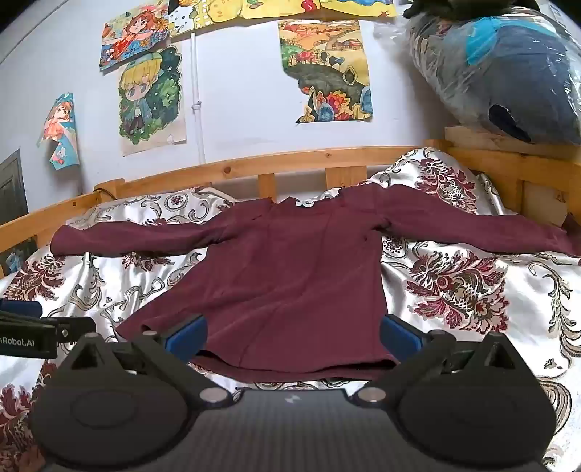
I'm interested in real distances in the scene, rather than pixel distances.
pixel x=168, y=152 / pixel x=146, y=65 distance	34.8 centimeters
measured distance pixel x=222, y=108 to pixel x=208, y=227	39.6 centimeters
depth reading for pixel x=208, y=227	61.7 centimeters
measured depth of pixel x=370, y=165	71.0 centimeters
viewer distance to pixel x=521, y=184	39.1 centimeters
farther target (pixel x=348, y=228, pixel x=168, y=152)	pixel x=168, y=152
